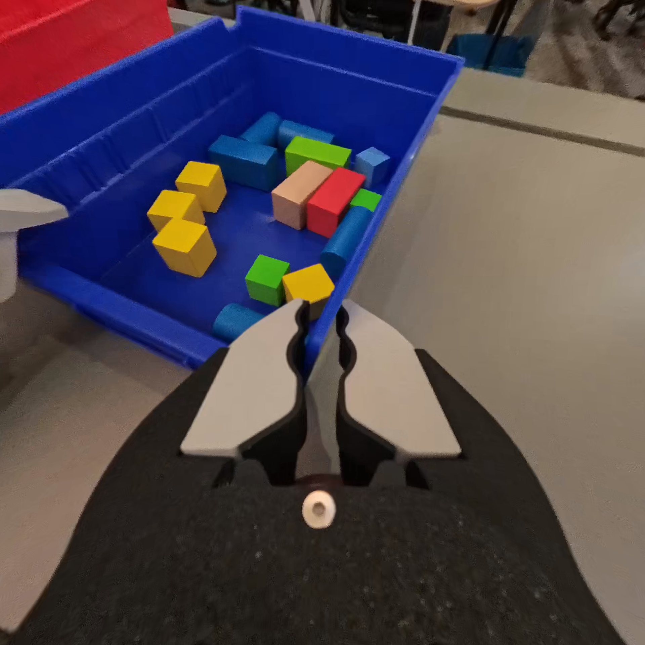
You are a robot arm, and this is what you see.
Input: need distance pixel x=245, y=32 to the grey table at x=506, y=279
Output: approximately 0.339 metres
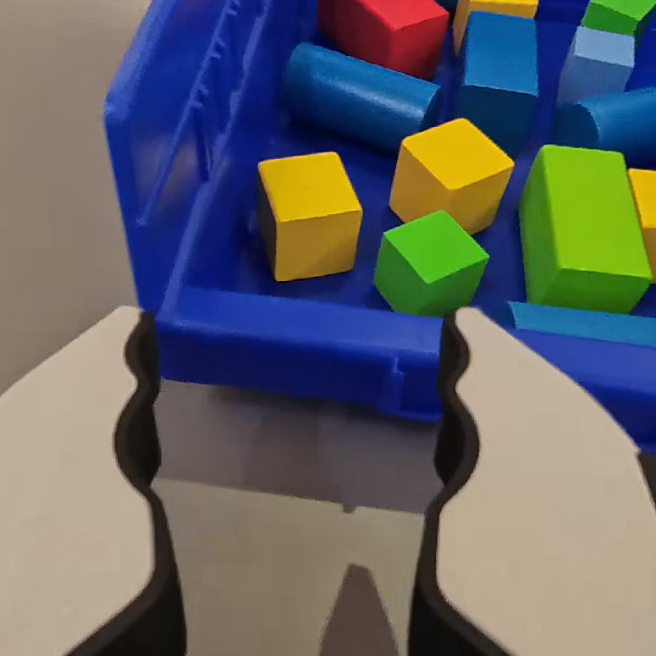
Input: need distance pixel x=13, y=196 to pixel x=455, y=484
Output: approximately 0.231 metres
